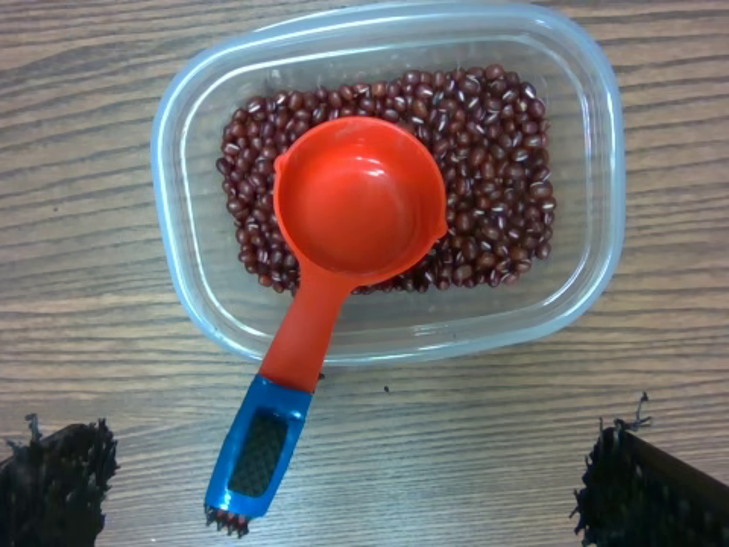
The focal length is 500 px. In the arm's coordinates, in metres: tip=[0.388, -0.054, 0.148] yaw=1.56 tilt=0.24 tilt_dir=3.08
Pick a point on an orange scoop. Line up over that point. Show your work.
Orange scoop: at (360, 192)
Spot straight below the gripper: (352, 324)
Error right in the image ≈ 0.002 m
Error up in the image ≈ 0.047 m
Image right, in the arm's axes = (cos(yaw), sin(yaw)) = (cos(1.56), sin(1.56)) = (0.011, 1.000)
Image up, in the arm's axes = (-sin(yaw), cos(yaw)) = (-1.000, 0.011)
Move = error right * image right + error up * image up = 0.002 * (0.011, 1.000) + 0.047 * (-1.000, 0.011) = (-0.047, 0.003) m
Goal = tip + move = (0.388, -0.054) + (-0.047, 0.003) = (0.341, -0.051) m
Distance to move = sqrt((-0.047)^2 + 0.003^2) = 0.047 m
Lined up before moving (within 0.02 m)? 0.047 >= 0.02, so no
